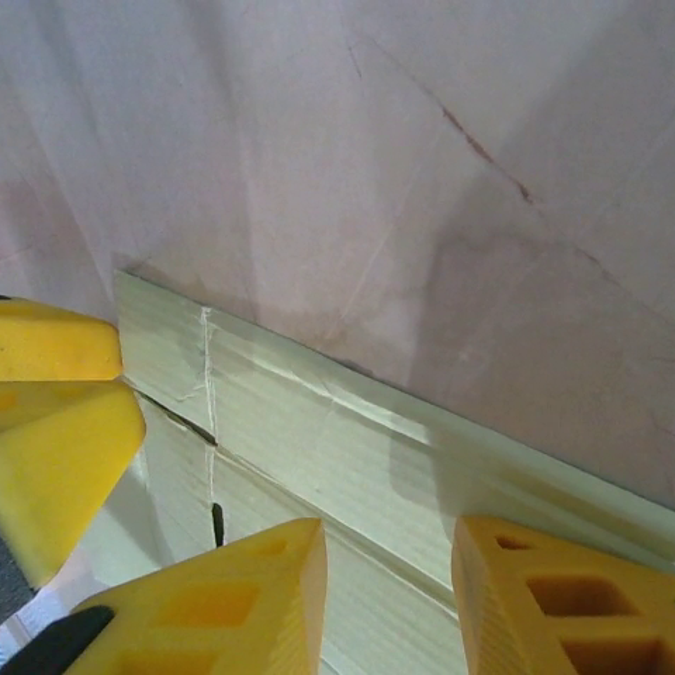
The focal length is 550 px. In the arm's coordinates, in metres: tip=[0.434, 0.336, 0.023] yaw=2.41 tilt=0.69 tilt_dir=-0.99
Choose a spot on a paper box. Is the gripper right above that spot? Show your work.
Paper box: pixel (332, 422)
Spot straight below the gripper: (426, 519)
Offset right in the picture ≈ -0.023 m
Offset up in the picture ≈ 0.012 m
Picture right, in the arm's axes = (cos(yaw), sin(yaw)) = (cos(2.41), sin(2.41)) = (-0.744, 0.668)
Picture up, in the arm's axes = (-sin(yaw), cos(yaw)) = (-0.668, -0.744)
Move = offset right × picture right + offset up × picture up = -0.023 × (-0.744, 0.668) + 0.012 × (-0.668, -0.744) = (0.009, -0.024) m
New position = tip + move = (0.434, 0.336) + (0.009, -0.024) = (0.443, 0.312) m
Distance to move = √(0.009² + (-0.024)²) = 0.026 m
Lined up (within 0.02 m)? 0.026 ≥ 0.02, so no
